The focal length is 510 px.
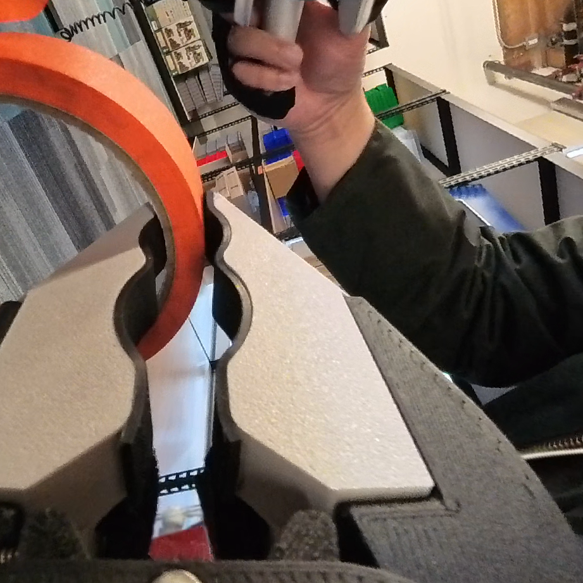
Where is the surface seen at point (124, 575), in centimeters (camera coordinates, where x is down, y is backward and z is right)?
(2.9, -5.3, -1.8)

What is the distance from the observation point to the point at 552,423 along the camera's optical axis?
0.36m

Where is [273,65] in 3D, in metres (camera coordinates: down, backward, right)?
(-0.130, -0.283, -0.013)

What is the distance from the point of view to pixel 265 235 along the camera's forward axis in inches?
4.49

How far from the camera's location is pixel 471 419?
0.08 metres

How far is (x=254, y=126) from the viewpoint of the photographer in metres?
3.95

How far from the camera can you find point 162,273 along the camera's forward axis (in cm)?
12.6

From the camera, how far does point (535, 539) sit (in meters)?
0.07

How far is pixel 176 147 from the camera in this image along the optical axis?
11.7 centimetres

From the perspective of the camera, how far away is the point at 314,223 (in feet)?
1.27

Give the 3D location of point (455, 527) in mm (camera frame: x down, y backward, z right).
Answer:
(27, -68, 18)

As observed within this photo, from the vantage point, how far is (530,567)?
0.215 feet
